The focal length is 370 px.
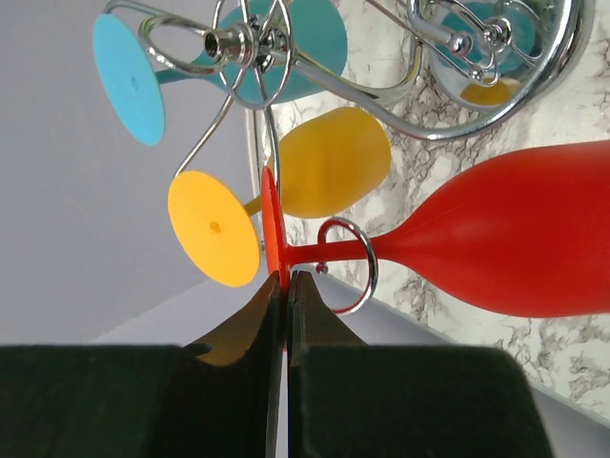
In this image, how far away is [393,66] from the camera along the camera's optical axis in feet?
1.517

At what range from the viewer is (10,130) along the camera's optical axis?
0.459 m

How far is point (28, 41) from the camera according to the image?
0.445 m

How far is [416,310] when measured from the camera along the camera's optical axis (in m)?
0.579

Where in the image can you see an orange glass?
(329, 162)

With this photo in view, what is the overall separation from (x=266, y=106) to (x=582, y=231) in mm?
140

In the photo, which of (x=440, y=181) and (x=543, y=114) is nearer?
(x=543, y=114)

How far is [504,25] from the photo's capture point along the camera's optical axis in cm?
34.6

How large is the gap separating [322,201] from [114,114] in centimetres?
41.9

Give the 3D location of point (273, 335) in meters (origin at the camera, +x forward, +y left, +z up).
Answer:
(0.091, 0.009, -0.025)

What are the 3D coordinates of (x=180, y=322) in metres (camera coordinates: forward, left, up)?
(0.657, 0.226, -0.155)

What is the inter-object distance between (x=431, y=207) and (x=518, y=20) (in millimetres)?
297

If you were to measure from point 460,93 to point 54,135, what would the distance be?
0.513 meters

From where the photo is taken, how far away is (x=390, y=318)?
638 millimetres

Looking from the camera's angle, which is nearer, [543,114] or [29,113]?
[543,114]

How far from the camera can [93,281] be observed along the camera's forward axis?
1.955 ft

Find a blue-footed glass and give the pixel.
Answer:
[129,77]

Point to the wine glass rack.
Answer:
(243, 43)

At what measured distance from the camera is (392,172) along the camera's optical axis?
51.7 centimetres

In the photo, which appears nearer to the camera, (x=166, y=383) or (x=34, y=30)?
(x=166, y=383)
